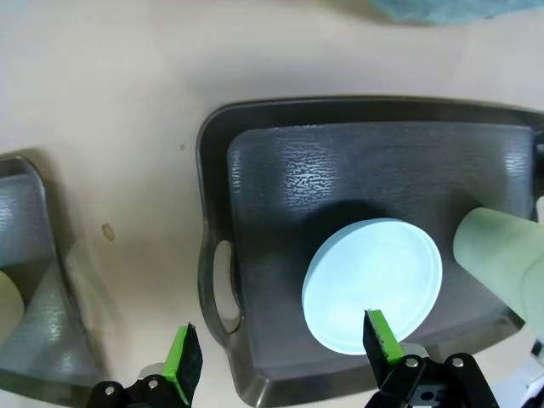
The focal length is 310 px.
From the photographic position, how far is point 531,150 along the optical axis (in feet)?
0.860

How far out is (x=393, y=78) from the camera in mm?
225

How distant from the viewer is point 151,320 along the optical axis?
0.245 m

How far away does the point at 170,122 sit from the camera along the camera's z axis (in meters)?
0.206

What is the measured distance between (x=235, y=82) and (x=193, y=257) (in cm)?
13.5

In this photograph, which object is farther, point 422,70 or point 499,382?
point 499,382

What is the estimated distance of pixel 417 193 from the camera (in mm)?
249

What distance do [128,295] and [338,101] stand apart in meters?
0.224

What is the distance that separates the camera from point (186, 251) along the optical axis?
0.233m

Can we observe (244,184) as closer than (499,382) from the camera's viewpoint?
Yes

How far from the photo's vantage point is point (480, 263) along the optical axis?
0.720ft

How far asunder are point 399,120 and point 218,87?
14.5cm

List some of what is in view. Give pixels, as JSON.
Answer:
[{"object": "blue bowl", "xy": [372, 285]}]

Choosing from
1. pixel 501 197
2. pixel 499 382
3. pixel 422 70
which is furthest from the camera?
pixel 499 382

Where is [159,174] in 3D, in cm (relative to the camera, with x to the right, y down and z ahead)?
(-7.8, -2.6, 21.5)

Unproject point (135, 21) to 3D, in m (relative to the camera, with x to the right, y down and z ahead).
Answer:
(-0.097, -0.139, 0.183)

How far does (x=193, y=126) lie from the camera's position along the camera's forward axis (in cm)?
20.9

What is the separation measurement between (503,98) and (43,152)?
0.439 metres
